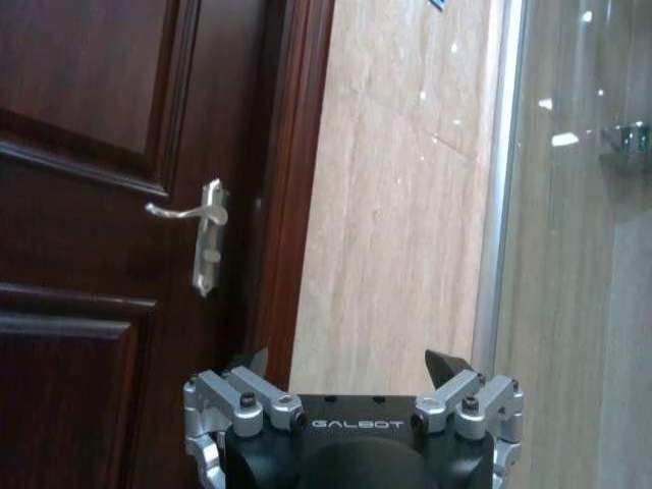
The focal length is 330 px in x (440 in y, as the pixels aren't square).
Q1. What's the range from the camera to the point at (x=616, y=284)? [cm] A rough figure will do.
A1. The point at (x=616, y=284) sits about 125 centimetres away.

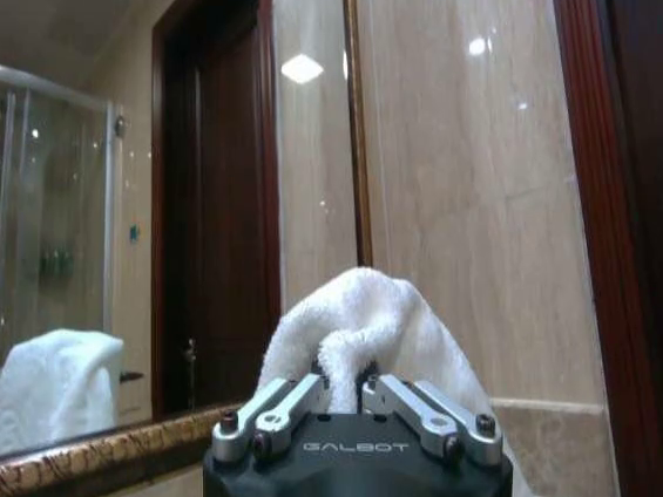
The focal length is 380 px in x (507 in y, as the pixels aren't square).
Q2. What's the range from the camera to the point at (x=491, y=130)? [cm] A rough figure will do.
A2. The point at (x=491, y=130) sits about 75 centimetres away.

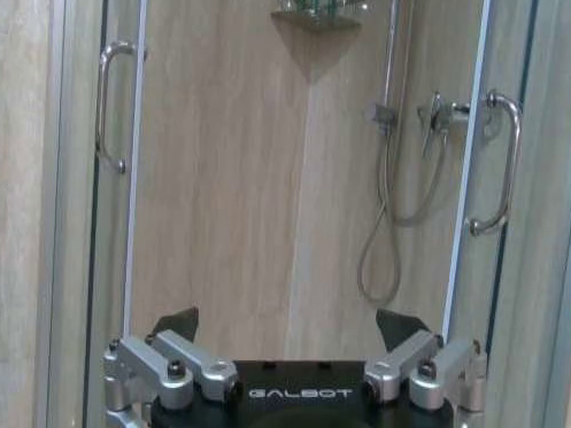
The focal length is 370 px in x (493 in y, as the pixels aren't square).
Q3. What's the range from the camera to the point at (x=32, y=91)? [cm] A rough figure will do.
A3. The point at (x=32, y=91) sits about 85 centimetres away.

